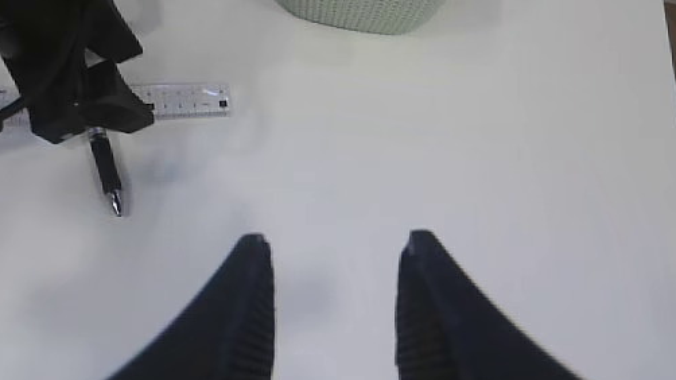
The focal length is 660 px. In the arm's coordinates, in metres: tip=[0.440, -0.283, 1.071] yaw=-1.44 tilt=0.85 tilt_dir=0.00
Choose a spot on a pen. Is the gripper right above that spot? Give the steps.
Pen: pixel (101, 151)
Where the gripper would land: (252, 359)
Gap right in the picture: about -0.100 m
Gap up in the picture: about 0.126 m
Picture right, in the arm's axes = (cos(yaw), sin(yaw)) = (cos(-1.44), sin(-1.44)) = (0.130, -0.991)
Picture up, in the arm's axes = (-sin(yaw), cos(yaw)) = (0.991, 0.130)
Move = gap right * picture right + gap up * picture up = -0.100 * (0.130, -0.991) + 0.126 * (0.991, 0.130) = (0.112, 0.115) m
New position = tip + move = (0.440, -0.283) + (0.112, 0.115) = (0.552, -0.168) m
Length of the move = sqrt(0.112^2 + 0.115^2) = 0.161 m
Lined up (within 0.02 m)? 0.161 >= 0.02, so no
